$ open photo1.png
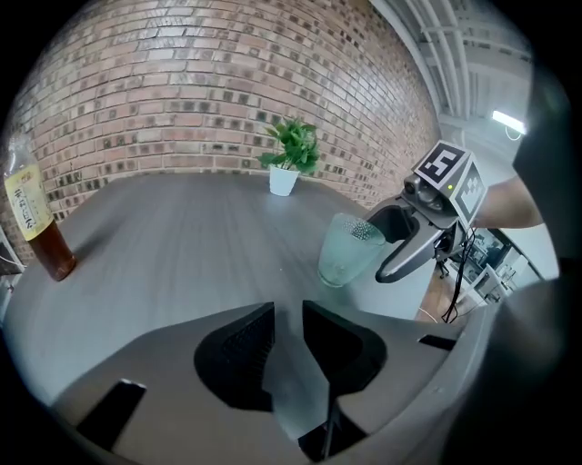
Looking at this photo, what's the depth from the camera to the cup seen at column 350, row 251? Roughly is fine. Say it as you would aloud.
six inches
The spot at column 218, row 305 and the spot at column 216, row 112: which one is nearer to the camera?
the spot at column 218, row 305
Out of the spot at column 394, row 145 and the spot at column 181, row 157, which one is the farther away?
the spot at column 394, row 145
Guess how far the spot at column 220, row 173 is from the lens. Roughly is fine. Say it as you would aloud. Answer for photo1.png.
twenty-three inches
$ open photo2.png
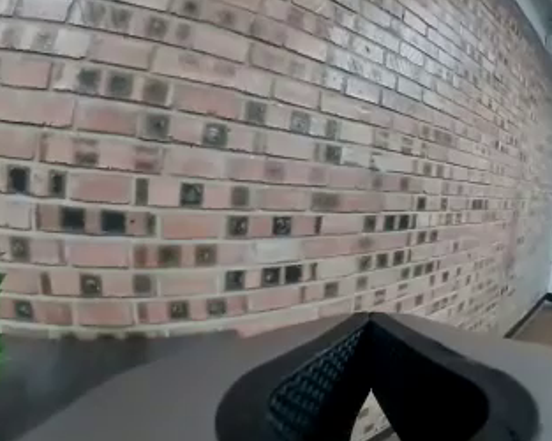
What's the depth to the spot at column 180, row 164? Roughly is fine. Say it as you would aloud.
twenty-one inches
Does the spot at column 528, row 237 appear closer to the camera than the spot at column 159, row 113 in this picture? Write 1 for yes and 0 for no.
0
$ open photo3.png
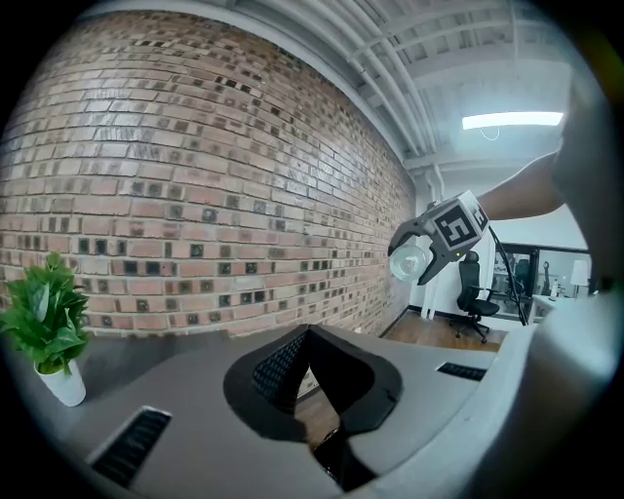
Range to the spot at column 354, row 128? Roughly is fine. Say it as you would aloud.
thirty-seven inches
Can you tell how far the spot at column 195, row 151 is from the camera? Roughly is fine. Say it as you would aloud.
fourteen inches
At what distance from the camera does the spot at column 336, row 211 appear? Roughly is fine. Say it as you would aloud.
thirty-three inches
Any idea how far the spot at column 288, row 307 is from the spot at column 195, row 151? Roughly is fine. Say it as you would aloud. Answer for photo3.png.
twenty-nine inches
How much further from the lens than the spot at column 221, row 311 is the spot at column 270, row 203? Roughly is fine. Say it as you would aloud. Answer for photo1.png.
eleven inches
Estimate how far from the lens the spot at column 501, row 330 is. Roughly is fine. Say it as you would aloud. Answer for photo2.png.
fifty-three inches
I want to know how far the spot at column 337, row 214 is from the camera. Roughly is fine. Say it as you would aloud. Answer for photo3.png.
thirty-three inches
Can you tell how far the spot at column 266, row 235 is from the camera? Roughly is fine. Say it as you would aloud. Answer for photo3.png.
twenty-three inches
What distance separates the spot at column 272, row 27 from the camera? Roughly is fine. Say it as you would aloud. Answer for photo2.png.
twenty inches
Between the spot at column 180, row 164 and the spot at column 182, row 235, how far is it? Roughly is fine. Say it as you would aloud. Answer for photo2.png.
five inches
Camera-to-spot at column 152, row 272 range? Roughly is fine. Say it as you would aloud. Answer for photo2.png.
twenty-two inches
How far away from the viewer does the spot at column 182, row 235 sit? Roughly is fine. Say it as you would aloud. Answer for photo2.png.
twenty-two inches
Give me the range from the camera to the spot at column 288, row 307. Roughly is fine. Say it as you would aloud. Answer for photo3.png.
twenty-six inches
